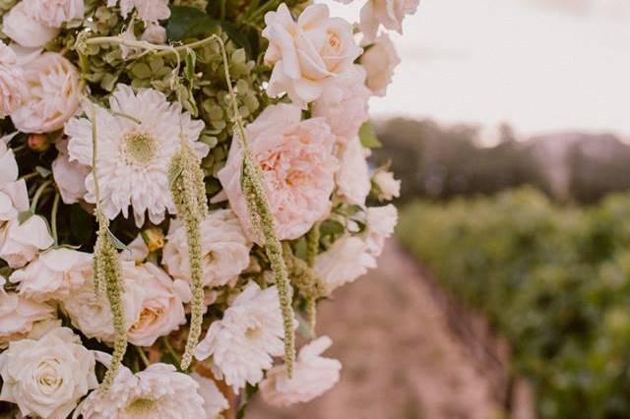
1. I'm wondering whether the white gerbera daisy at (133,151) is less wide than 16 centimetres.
yes
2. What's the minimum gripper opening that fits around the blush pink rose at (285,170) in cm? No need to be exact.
10
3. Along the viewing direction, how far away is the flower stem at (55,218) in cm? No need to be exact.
100
